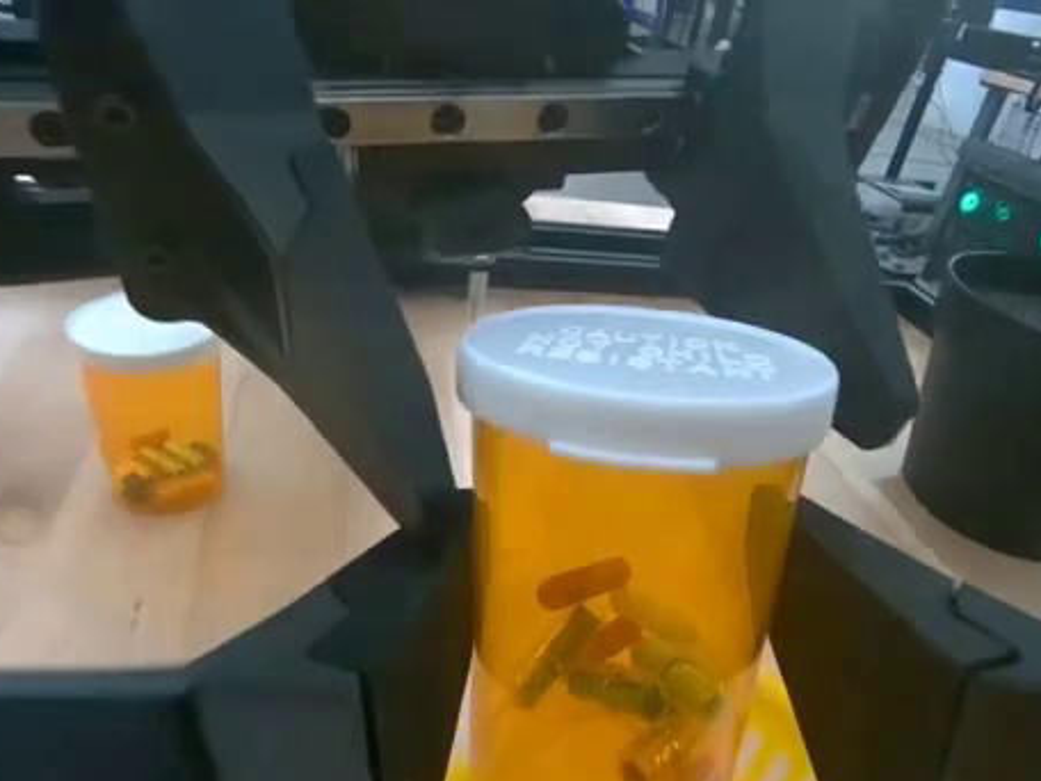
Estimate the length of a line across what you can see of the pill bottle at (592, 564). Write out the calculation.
True size ≈ 3.6 cm
Edge pixels: (478, 564), (781, 564)
Size in pixels = 781 − 478 = 303 px
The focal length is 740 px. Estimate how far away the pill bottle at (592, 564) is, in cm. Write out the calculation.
Depth = focal length × true size ÷ size in pixels = 740 × 3.6 ÷ 303 = 8.8 cm
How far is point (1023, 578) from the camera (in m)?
0.30
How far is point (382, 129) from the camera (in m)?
0.13
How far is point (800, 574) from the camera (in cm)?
8.8
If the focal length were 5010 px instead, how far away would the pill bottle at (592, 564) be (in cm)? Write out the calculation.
Depth = focal length × true size ÷ size in pixels = 5010 × 3.6 ÷ 303 = 59.5 cm
